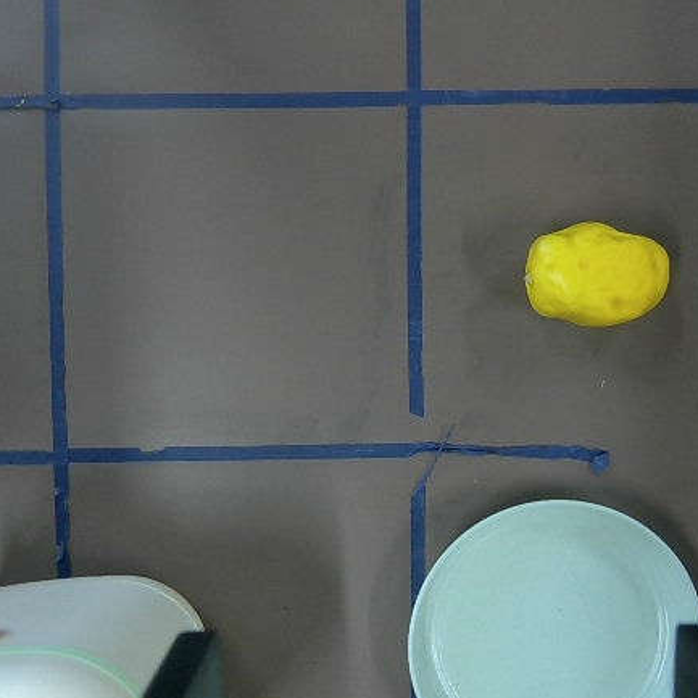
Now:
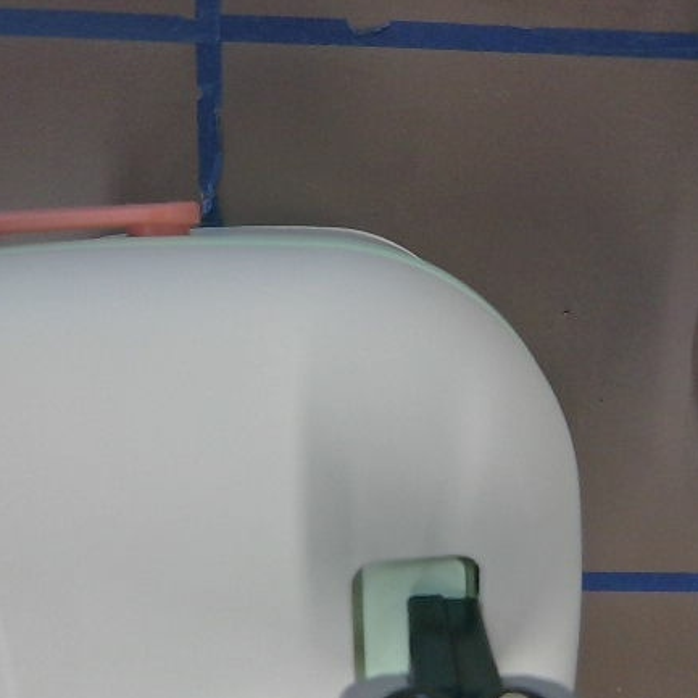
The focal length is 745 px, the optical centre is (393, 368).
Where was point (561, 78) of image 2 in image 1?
[267, 473]
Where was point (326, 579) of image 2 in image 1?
out of view
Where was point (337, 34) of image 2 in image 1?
[134, 456]
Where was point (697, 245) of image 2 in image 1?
[362, 565]
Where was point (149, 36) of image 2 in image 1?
[26, 462]
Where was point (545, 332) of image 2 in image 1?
[272, 623]
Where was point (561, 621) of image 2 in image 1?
out of view
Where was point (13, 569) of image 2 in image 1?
out of view
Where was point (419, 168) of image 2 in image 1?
[186, 527]
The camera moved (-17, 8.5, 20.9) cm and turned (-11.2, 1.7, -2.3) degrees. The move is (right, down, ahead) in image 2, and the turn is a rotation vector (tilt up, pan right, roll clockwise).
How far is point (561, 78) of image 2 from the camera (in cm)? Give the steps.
In image 1: (267, 473)
Lens distortion: small
Corrected for the turn = (267, 473) rotated by (11.2, -1.7, 2.3) degrees = (244, 321)
Parallax in x = 244 - 561 = -317 px
Pixels from centre = 244 - 393 = -149 px
Depth = (focal length * move right - pixels from centre * move ahead) / parallax = (745 * (-17) - (-149) * 20.9) / (-317) = (-12665 - (-3114.1)) / (-317) = -9550.9 / (-317) = 30.1 cm
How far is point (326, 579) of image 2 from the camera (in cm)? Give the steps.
In image 1: out of view, so can't triangulate
Depth by eye: about 16.9 cm
